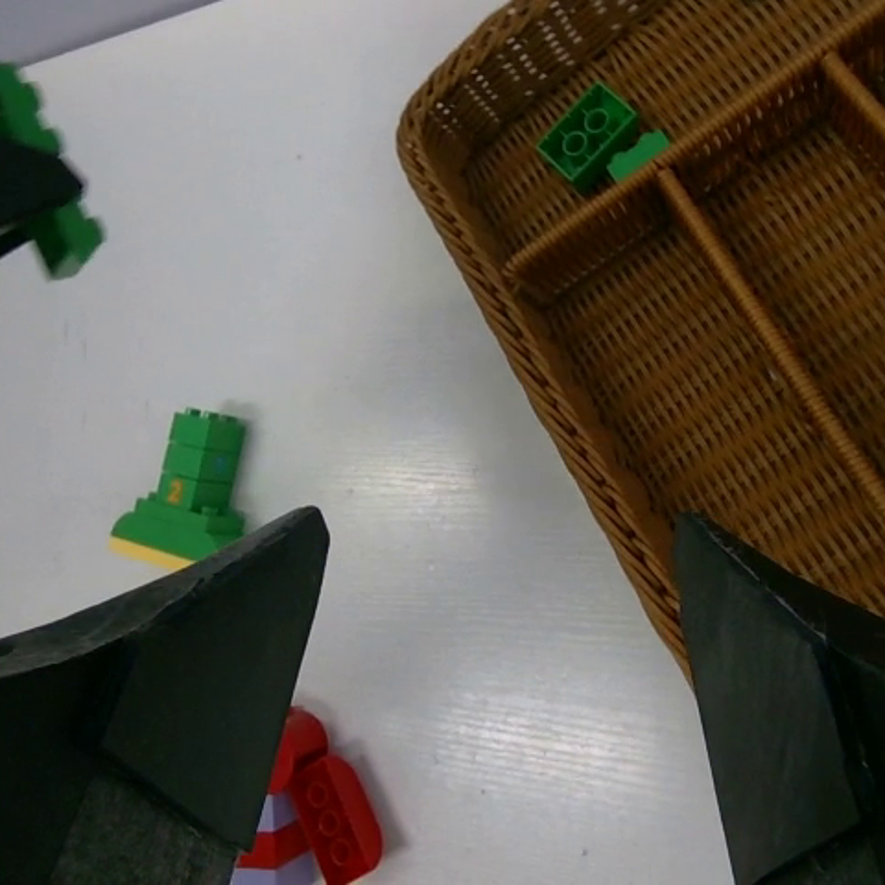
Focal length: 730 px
1. Sorting the green lego at (600, 128) and the red lego brick at (336, 815) by pixel x in ascending order, which comes first, the green lego at (600, 128) or the red lego brick at (336, 815)?
The red lego brick.
2. Scanning the camera image from right to left, does the green lego at (600, 128) show up later than the gripper?
No.
